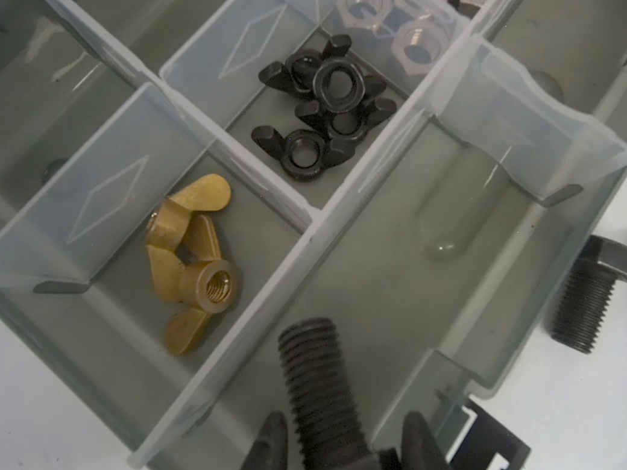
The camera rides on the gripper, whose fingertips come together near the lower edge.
Query: How far are the pincers' tips from the grey organizer box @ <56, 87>? I need it in inches. Reply in plain English.
Result: The gap from the gripper tips to the grey organizer box is around 6.8 in.
Query: Is the black bolt @ <607, 260> left or right of the gripper, and by how much? I need it in inches. Reply in plain English.
Result: Laterally, the black bolt @ <607, 260> lies away from the gripper tips by 3.8 in right.
Query: Looking at the wrist camera feed, what's the up/down separation between the black bolt @ <607, 260> and the gripper's pointing line? I need it in inches. Reply in plain English.
Result: Viewed through the wrist-mounted camera, the black bolt @ <607, 260> is displaced vertically from the gripper's boresight by 0.2 in up.
Query: how far is the black bolt @ <607, 260> in front of gripper along the direction its pointing
I need it in inches. Reply in plain English.
Result: Moving straight along its axis, the tool tip reaches the level of the black bolt @ <607, 260> after 2.4 in.
